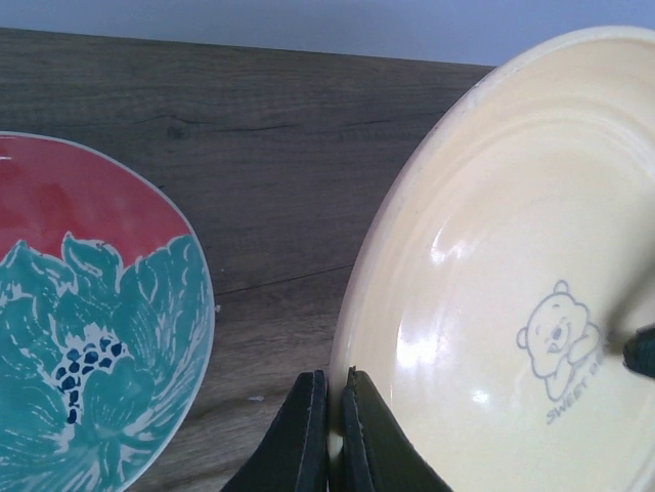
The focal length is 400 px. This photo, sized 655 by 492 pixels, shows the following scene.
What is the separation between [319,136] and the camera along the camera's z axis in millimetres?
368

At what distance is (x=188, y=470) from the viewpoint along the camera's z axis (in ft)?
0.81

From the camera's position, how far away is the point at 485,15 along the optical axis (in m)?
0.42

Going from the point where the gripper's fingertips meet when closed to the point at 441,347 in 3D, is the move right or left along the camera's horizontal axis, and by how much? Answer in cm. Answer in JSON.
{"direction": "right", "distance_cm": 3.3}

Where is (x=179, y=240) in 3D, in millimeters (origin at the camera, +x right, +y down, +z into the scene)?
(-95, -6, 249)

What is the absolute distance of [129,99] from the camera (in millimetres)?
315

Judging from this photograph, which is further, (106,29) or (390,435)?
(106,29)

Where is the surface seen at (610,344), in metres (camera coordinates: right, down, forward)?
(0.107, 0.037, 0.153)

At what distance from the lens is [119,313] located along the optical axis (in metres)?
0.24

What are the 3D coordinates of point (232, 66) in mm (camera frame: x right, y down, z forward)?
(-89, -165, 360)

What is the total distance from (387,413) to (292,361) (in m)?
0.23

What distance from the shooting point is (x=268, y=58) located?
0.38 m

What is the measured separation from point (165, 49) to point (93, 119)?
9.2 cm

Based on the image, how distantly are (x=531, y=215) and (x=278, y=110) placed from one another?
0.929 ft

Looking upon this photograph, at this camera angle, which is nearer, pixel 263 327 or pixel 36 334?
pixel 36 334

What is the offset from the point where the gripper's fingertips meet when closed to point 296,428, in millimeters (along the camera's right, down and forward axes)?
(-6, -6, -31)

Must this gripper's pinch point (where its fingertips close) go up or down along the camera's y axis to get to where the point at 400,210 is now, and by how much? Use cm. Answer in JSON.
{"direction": "up", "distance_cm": 4.3}

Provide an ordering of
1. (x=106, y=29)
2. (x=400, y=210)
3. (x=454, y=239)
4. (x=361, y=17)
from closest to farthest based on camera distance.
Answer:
(x=400, y=210)
(x=454, y=239)
(x=106, y=29)
(x=361, y=17)

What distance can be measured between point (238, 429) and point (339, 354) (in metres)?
0.21

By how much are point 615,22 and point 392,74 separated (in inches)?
11.57

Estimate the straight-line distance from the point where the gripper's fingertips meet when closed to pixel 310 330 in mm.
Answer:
213

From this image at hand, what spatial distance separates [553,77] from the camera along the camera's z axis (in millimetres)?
111

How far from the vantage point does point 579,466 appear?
5.95 inches

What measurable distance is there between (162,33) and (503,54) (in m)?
0.39

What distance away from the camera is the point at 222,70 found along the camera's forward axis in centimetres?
35.5

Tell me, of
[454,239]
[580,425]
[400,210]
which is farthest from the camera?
[580,425]
